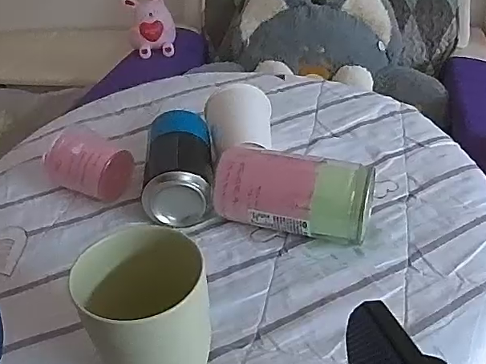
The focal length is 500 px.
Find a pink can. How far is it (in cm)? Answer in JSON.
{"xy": [89, 162], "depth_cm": 46.7}
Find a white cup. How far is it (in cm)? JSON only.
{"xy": [239, 114], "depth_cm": 48.8}
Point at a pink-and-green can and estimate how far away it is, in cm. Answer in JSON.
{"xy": [293, 194], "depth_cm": 38.6}
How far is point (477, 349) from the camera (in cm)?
29.4
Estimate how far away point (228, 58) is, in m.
1.206
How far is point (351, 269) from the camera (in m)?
0.374
